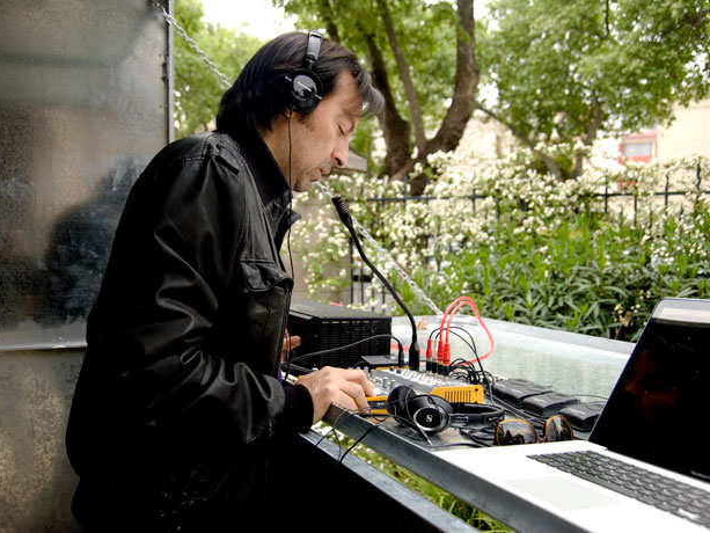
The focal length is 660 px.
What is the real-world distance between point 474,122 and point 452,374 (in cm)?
2659

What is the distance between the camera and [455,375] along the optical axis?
1.82m

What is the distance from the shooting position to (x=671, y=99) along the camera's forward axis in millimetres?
10492

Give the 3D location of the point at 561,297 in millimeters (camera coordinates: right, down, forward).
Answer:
(1404, 209, 4522)

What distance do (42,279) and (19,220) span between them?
22cm

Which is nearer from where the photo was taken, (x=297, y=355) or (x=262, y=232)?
(x=262, y=232)

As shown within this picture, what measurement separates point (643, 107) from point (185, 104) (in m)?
9.81

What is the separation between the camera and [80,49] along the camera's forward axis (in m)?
2.34

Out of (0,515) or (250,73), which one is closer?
(250,73)

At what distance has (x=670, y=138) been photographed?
18234mm

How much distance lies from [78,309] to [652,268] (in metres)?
3.74

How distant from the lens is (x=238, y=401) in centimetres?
126

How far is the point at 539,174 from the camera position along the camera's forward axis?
6.34 meters

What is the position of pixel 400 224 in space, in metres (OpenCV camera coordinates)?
(0.46, -0.43, 6.67)

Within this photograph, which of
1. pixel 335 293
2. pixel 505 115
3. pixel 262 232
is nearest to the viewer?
pixel 262 232

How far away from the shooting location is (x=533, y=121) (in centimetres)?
1950

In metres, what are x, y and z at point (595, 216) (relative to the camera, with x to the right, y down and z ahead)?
(2.16, -0.45, 5.97)

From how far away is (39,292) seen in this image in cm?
231

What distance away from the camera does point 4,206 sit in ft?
7.30

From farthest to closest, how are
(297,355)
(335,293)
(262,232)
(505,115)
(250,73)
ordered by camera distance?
1. (505,115)
2. (335,293)
3. (297,355)
4. (250,73)
5. (262,232)

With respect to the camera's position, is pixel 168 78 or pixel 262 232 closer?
pixel 262 232

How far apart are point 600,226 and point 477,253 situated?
3.56 ft

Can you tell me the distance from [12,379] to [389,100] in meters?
7.84
